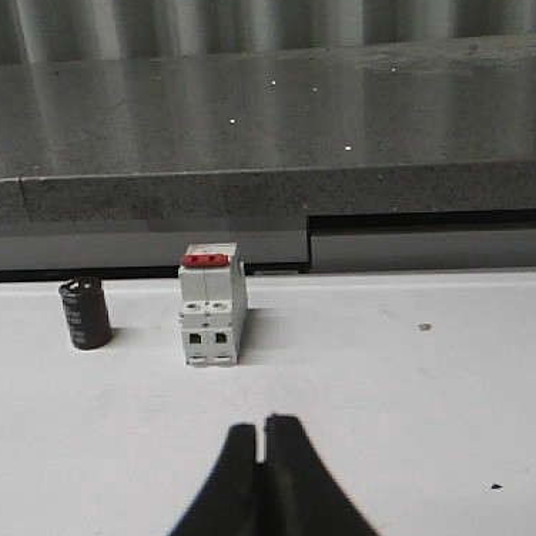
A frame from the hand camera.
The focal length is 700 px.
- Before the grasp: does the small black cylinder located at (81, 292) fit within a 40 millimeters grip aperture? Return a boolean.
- True
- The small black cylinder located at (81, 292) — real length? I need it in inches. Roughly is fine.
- 2 inches
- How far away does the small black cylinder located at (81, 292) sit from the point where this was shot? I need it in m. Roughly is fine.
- 0.49 meters
